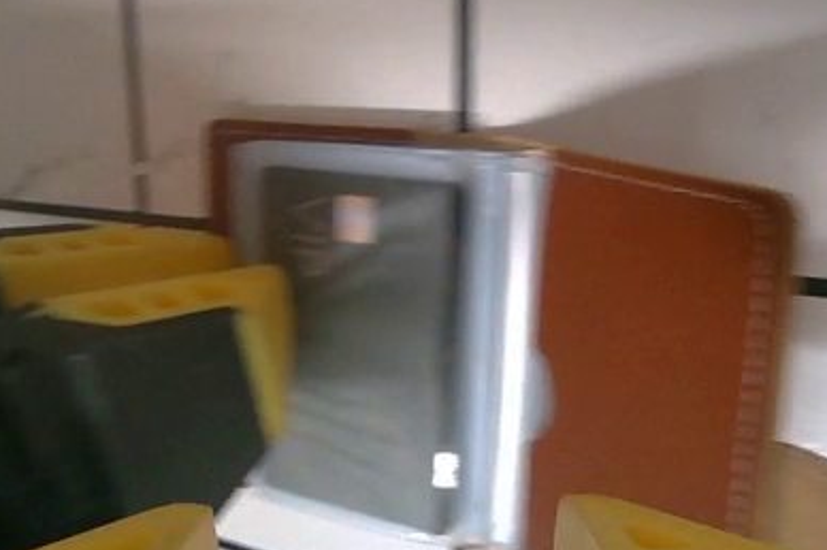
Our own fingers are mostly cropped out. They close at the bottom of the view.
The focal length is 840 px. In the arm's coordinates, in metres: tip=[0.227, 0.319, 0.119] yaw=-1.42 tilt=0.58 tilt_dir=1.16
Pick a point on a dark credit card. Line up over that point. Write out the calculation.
Dark credit card: pixel (357, 333)
Going straight down, the gripper lands at: (604, 325)
Gap right in the image ≈ -0.058 m
Gap up in the image ≈ -0.007 m
Image right, in the arm's axes = (cos(yaw), sin(yaw)) = (cos(-1.42), sin(-1.42)) = (0.150, -0.989)
Image up, in the arm's axes = (-sin(yaw), cos(yaw)) = (0.989, 0.150)
Move = gap right × image right + gap up × image up = -0.058 × (0.150, -0.989) + (-0.007) × (0.989, 0.150) = (-0.016, 0.056) m
Target = tip + move = (0.227, 0.319) + (-0.016, 0.056) = (0.211, 0.375) m
Length of the move = √((-0.016)² + 0.056²) = 0.058 m
Already lined up (within 0.02 m)? 0.058 ≥ 0.02, so no
